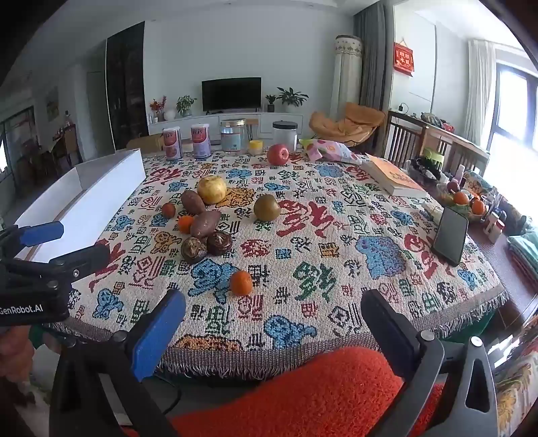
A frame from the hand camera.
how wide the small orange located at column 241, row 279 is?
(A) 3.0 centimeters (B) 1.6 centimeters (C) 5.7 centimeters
A

